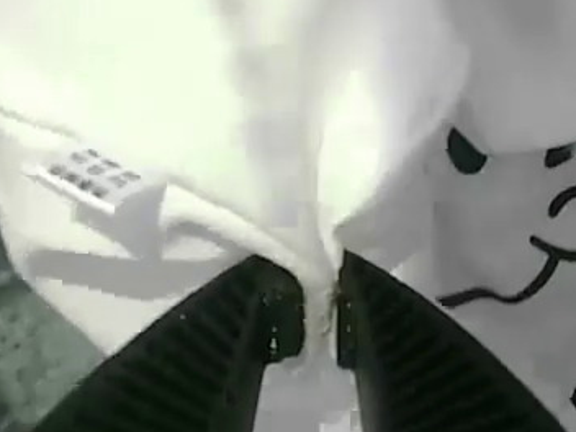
Q: How far is the spot at (71, 362) away from the spot at (15, 283) (inches)?
A: Approximately 0.9 in.
Q: Where along the depth axis is the spot at (550, 90), counting from the camera (inches)?
A: Approximately 6.0 in.
Q: What distance is the spot at (467, 367) from the camera at (inches)?
A: Approximately 3.9 in.
Q: What is the distance between the camera and the spot at (431, 406) (inches)?
A: Approximately 3.7 in.
Q: Need the camera-distance difference: the spot at (71, 362) minus the spot at (246, 357). (Unit: inches)
A: Approximately 2.9 in.
Q: depth from camera for the spot at (15, 283)
(Unit: inches)
A: Approximately 6.8 in.
Q: Along the viewing direction, how far away is the spot at (522, 288) (inches)?
A: Approximately 6.7 in.
